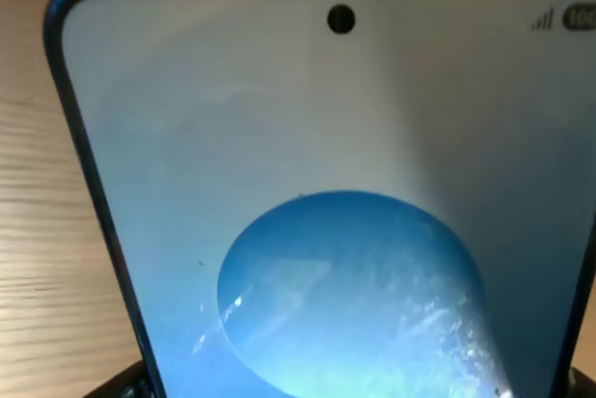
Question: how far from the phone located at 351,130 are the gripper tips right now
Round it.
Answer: 6 centimeters

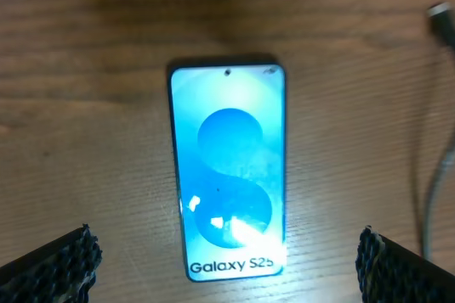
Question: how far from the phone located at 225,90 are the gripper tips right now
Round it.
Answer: 11 centimeters

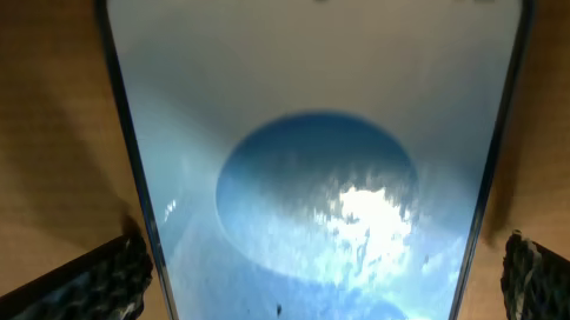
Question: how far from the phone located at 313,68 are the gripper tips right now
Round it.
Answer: 5 centimeters

